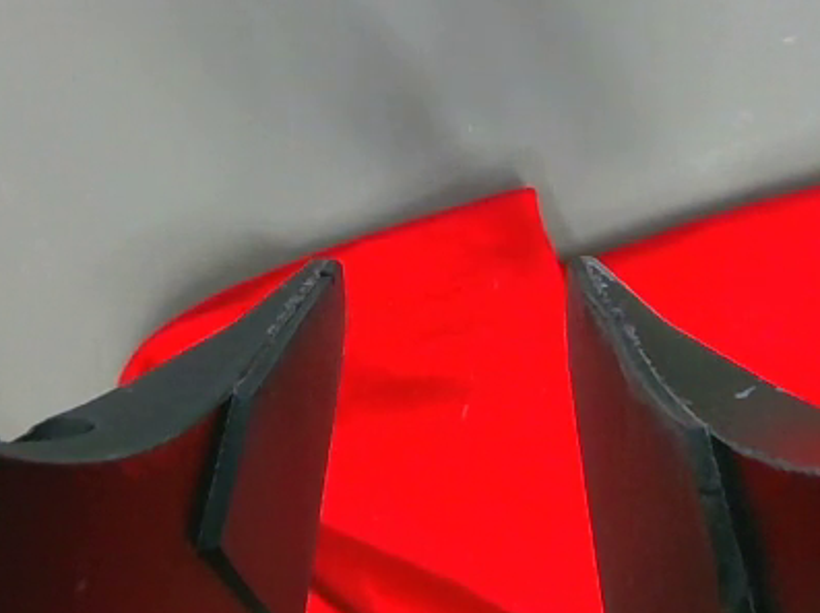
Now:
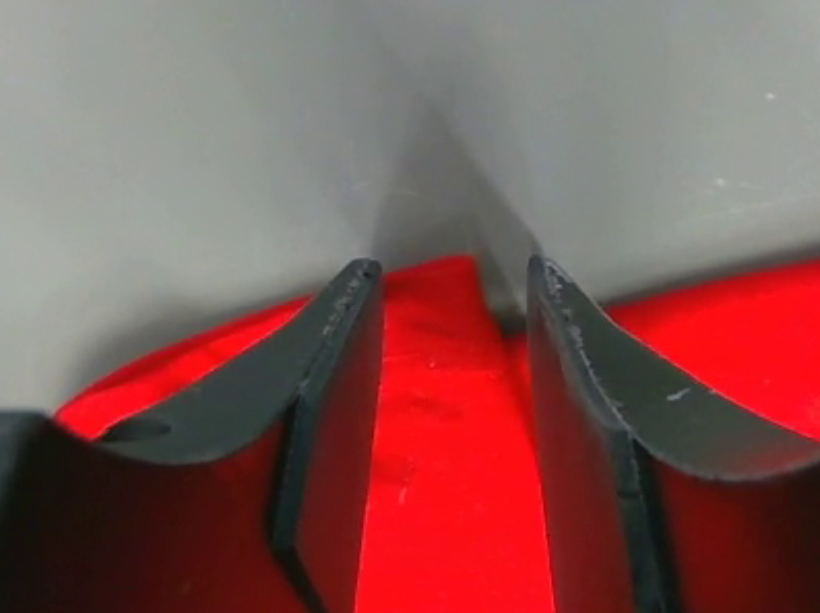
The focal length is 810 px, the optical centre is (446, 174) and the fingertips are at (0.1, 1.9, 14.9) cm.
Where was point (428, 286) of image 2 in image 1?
[489, 216]
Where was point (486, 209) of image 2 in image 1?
[546, 144]
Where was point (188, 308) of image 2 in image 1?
[271, 244]
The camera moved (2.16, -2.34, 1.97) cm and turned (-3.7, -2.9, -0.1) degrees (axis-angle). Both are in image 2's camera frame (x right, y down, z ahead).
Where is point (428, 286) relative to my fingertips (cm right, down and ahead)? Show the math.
Match in image 1: (489, 216)
Lens distortion: small
With the camera's turn undone = (489, 216) rotated by (3.7, 2.9, 0.1) degrees = (530, 164)
Parallax in y = 164 - 286 = -122 px
Pixels from centre = 164 - 174 = -10 px
Depth = (focal length · move down - pixels from centre · move ahead) / parallax = (810 · (-2.34) - (-10) · 1.97) / (-122) = (-1895.4 - (-19.7)) / (-122) = -1875.7 / (-122) = 15.4 cm
Right of the camera = (x - centre x) · depth / focal length = (428 - 446) · 15.4 / 810 = -0.3 cm
Down from the camera = (y - centre y) · depth / focal length = (286 - 174) · 15.4 / 810 = 2.1 cm
From the fingertips = (right, down, depth) - fingertips = (-0.3, 2.1, 15.4) - (0.1, 1.9, 14.9) = (-0.4, 0.2, 0.5) cm
Would the fingertips close on that exact spot? yes
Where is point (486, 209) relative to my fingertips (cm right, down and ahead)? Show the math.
Match in image 1: (546, 144)
Lens distortion: small
With the camera's turn undone = (546, 144) rotated by (3.7, 2.9, 0.1) degrees = (589, 91)
Parallax in y = 91 - 209 = -118 px
Pixels from centre = 91 - 174 = -83 px
Depth = (focal length · move down - pixels from centre · move ahead) / parallax = (810 · (-2.34) - (-83) · 1.97) / (-118) = (-1895.4 - (-163.51)) / (-118) = -1731.89 / (-118) = 14.7 cm
Right of the camera = (x - centre x) · depth / focal length = (486 - 446) · 14.7 / 810 = 0.7 cm
Down from the camera = (y - centre y) · depth / focal length = (209 - 174) · 14.7 / 810 = 0.6 cm
From the fingertips = (right, down, depth) - fingertips = (0.7, 0.6, 14.7) - (0.1, 1.9, 14.9) = (0.6, -1.3, -0.2) cm
Would the fingertips close on that exact spot? maybe
